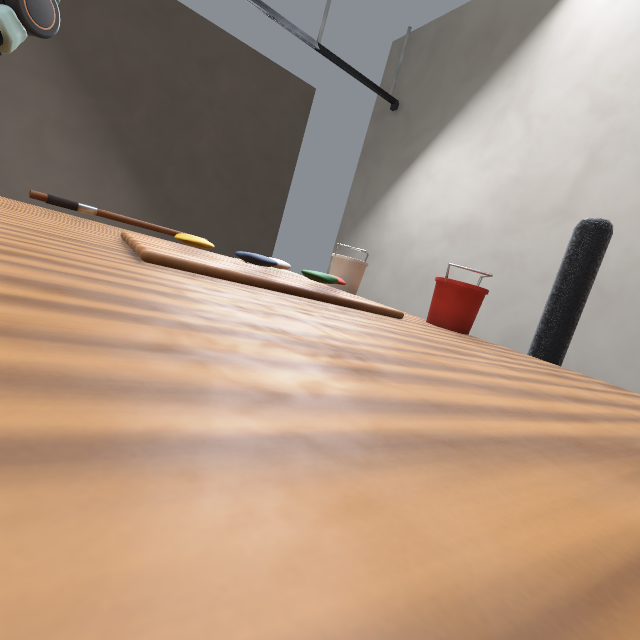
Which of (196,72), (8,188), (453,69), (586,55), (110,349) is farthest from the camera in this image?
(196,72)

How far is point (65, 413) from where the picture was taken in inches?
3.30

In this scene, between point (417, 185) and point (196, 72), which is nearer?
point (417, 185)

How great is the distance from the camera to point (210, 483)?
0.074 metres

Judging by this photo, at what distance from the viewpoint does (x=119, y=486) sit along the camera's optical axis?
0.218 feet

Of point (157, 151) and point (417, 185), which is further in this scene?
point (157, 151)

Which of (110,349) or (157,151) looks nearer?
(110,349)

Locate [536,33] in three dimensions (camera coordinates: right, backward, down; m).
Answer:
(1.385, -2.311, -1.833)

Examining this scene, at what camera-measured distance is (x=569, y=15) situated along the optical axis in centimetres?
215.8

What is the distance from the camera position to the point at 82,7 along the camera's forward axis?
3463mm

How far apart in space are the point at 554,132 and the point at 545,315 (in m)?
1.630

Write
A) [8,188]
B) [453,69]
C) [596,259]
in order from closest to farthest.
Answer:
1. [596,259]
2. [453,69]
3. [8,188]

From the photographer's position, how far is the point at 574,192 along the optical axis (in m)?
1.988

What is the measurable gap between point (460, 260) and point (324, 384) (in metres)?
2.584

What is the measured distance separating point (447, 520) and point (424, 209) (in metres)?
3.019

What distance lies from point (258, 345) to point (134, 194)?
182.71 inches

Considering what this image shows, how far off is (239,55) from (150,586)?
5.359 m

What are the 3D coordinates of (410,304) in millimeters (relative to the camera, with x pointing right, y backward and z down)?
(706, -2817, -121)

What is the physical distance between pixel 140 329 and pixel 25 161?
15.292ft

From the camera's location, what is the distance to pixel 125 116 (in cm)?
386.0

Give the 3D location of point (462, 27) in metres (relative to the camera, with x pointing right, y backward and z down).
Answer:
(1.111, -2.818, -2.281)

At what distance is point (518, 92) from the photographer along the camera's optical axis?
2350 millimetres

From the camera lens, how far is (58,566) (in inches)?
1.93
